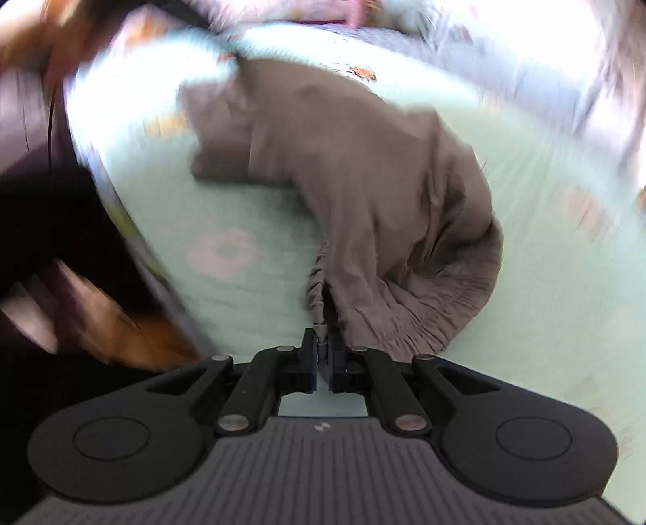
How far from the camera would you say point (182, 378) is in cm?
7.4

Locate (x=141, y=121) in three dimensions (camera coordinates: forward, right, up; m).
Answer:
(0.332, -0.258, 0.200)

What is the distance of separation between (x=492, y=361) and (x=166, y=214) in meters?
0.297

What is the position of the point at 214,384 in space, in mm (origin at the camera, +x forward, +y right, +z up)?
(73, -30, -33)

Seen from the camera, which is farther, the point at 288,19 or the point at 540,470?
the point at 288,19

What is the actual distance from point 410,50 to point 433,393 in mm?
1514

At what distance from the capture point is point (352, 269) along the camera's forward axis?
16.0 cm

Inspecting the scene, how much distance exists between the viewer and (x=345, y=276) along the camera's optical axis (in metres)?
0.159

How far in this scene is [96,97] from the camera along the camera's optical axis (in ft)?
1.256

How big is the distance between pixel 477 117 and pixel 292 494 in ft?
2.610

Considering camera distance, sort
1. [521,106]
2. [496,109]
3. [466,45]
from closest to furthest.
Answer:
[496,109] → [521,106] → [466,45]

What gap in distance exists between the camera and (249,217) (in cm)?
24.7

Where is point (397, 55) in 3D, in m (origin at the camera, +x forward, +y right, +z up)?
(0.936, 0.279, 0.807)

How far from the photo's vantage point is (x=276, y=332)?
189 mm

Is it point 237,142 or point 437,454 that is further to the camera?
point 237,142

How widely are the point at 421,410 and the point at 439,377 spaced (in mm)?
17

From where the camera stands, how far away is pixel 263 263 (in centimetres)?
22.0

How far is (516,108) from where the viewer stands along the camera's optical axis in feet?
2.905

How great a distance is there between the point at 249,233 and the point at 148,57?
0.750 meters

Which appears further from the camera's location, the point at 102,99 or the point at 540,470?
the point at 102,99

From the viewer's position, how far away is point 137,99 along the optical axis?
38.4 cm

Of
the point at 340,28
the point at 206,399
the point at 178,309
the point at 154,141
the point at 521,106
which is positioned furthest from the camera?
the point at 340,28

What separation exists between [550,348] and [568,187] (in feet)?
1.599
